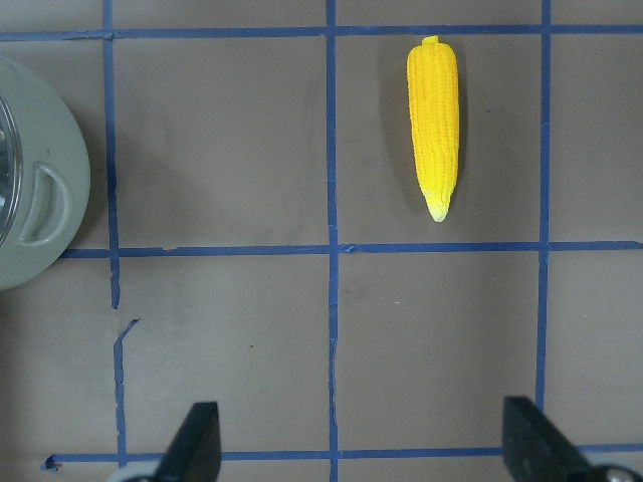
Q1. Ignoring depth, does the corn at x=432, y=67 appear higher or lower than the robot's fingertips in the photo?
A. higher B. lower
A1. A.

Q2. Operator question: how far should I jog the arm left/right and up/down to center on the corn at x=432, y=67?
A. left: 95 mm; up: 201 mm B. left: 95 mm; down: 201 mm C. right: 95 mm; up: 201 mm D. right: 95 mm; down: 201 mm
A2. C.

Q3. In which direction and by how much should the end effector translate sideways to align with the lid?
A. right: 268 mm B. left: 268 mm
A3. B.

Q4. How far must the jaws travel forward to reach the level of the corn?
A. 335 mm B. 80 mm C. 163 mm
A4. A.

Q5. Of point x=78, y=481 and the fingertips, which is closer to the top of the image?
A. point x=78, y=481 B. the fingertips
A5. B.

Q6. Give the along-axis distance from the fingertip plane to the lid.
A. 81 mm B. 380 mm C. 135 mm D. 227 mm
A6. D.

